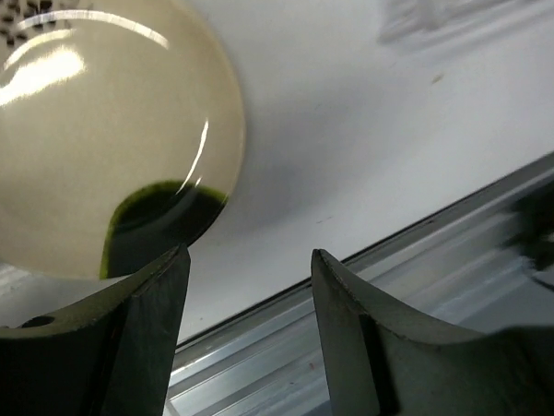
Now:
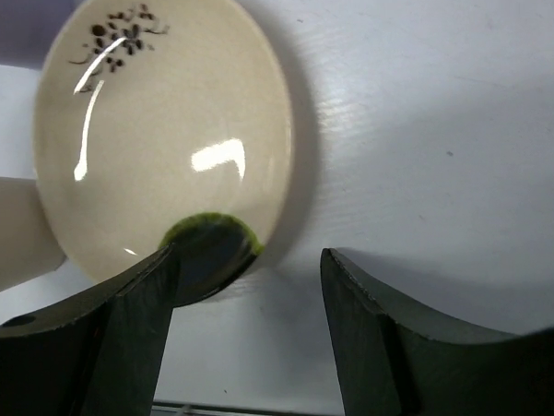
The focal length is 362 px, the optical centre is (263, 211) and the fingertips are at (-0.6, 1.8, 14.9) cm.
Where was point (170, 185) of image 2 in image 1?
[115, 164]
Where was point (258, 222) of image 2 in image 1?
[222, 180]
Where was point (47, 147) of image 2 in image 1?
out of view
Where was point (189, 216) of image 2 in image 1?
[140, 188]
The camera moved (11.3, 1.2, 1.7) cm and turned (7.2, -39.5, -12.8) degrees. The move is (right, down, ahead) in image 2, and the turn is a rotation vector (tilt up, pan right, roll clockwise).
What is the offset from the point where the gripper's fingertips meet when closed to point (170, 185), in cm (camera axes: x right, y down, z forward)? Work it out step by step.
Match in image 1: (115, 164)
Lens distortion: small
Corrected for the turn = (115, 164) rotated by (-7.2, 39.5, 12.8) degrees = (382, 210)
Shift in x = 382 - 170 = 212 px
Pixels from centre = 382 - 263 = 119 px
Depth = (focal length * move right - pixels from centre * move ahead) / shift = (362 * 11.3 - 119 * 1.7) / 212 = (4090.6 - 202.3) / 212 = 3888.3 / 212 = 18.3 cm
Right of the camera = (x - centre x) * depth / focal length = (170 - 263) * 18.3 / 362 = -4.7 cm
Down from the camera = (y - centre y) * depth / focal length = (185 - 211) * 18.3 / 362 = -1.3 cm
Offset = (right, down, depth) - fingertips = (-4.7, -1.3, 18.3) - (-0.6, 1.8, 14.9) = (-4.1, -3.1, 3.4) cm
Between the fingers? no
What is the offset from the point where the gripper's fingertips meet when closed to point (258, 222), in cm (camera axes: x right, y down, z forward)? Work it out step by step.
Match in image 1: (222, 180)
Lens distortion: small
Corrected for the turn = (222, 180) rotated by (-7.2, 39.5, 12.8) degrees = (500, 248)
Shift in x = 500 - 258 = 242 px
Pixels from centre = 500 - 263 = 237 px
Depth = (focal length * move right - pixels from centre * move ahead) / shift = (362 * 11.3 - 237 * 1.7) / 242 = (4090.6 - 402.9) / 242 = 3687.7 / 242 = 15.2 cm
Right of the camera = (x - centre x) * depth / focal length = (258 - 263) * 15.2 / 362 = -0.2 cm
Down from the camera = (y - centre y) * depth / focal length = (222 - 211) * 15.2 / 362 = 0.5 cm
Offset = (right, down, depth) - fingertips = (-0.2, 0.5, 15.2) - (-0.6, 1.8, 14.9) = (0.4, -1.3, 0.3) cm
Between the fingers? maybe
